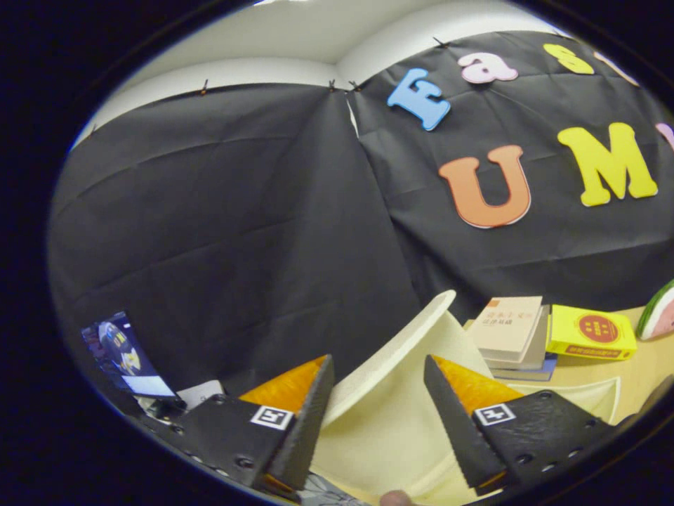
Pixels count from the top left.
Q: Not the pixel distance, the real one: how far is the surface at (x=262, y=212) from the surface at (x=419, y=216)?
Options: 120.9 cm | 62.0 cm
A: 62.0 cm
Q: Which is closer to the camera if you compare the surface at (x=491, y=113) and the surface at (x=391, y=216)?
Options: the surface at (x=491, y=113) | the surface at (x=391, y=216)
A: the surface at (x=491, y=113)
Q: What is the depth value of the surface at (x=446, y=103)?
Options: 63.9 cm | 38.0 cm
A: 63.9 cm
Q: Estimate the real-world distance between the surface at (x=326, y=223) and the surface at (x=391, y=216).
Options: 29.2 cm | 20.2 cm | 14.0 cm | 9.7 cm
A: 29.2 cm
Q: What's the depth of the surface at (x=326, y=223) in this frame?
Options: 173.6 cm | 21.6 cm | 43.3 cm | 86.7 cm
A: 86.7 cm
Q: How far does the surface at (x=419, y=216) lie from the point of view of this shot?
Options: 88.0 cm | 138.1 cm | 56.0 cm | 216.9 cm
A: 88.0 cm
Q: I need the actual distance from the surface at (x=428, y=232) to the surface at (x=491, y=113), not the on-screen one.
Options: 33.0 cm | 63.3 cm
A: 63.3 cm
